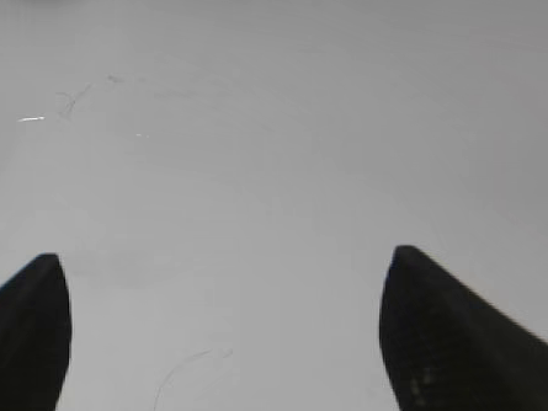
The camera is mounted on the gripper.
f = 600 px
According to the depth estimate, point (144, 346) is 32.5 cm from the camera.
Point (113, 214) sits 37.1 cm from the camera.
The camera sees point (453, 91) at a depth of 45.5 cm.
